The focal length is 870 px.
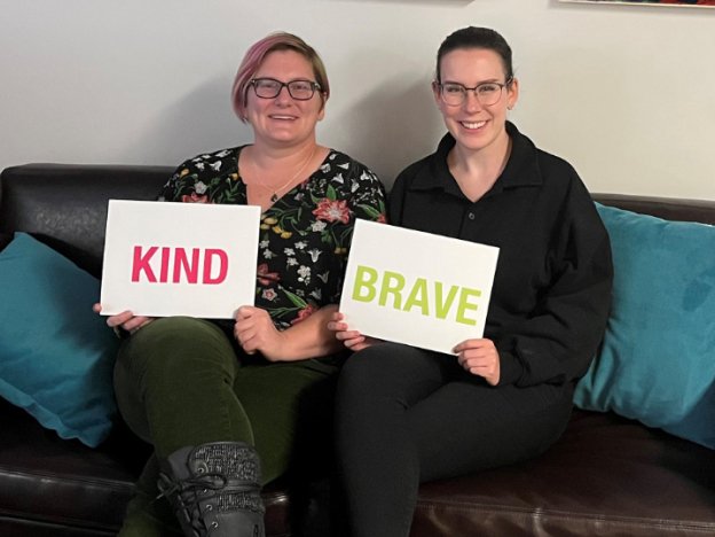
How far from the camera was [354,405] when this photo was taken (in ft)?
5.05

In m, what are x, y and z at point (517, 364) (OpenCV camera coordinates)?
(0.30, 0.18, 1.67)

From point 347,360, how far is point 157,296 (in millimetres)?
412

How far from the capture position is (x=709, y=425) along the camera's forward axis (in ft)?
5.64

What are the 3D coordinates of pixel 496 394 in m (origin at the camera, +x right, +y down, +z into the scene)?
(0.26, 0.24, 1.64)

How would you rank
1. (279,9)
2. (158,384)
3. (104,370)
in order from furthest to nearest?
(279,9) → (104,370) → (158,384)

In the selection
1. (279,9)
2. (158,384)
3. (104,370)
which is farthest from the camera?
(279,9)

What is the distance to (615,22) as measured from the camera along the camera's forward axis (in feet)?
6.94

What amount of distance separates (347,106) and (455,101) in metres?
0.59

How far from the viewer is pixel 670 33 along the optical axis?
6.90ft

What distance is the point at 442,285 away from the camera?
1.68 metres

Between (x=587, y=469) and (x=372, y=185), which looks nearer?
(x=587, y=469)

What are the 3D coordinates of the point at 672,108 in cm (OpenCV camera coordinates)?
(77, -39, 215)

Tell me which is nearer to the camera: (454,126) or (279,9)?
(454,126)

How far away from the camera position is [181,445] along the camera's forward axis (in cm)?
144

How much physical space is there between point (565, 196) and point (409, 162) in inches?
24.9

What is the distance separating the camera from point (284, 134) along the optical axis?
188 centimetres

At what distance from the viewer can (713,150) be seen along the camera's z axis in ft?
7.08

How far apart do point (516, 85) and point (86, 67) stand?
3.99 feet

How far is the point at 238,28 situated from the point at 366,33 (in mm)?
338

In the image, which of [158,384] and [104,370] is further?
[104,370]

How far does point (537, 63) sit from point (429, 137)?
1.08 ft

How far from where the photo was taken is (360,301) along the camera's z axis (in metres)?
1.72
